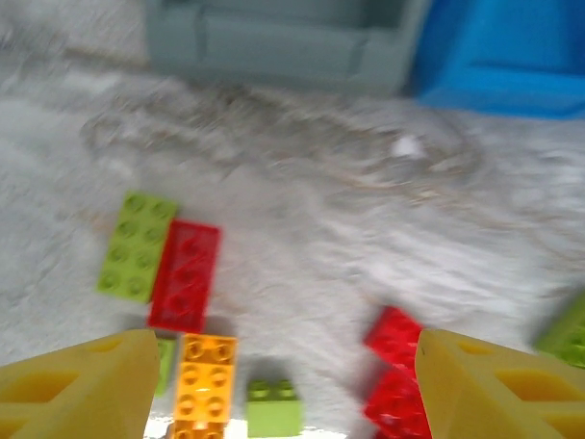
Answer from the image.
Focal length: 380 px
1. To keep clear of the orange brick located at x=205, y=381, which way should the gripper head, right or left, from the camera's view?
Right.
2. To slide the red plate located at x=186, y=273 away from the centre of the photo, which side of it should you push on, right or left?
Right.
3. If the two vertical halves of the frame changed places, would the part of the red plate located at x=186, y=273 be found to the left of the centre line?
No.
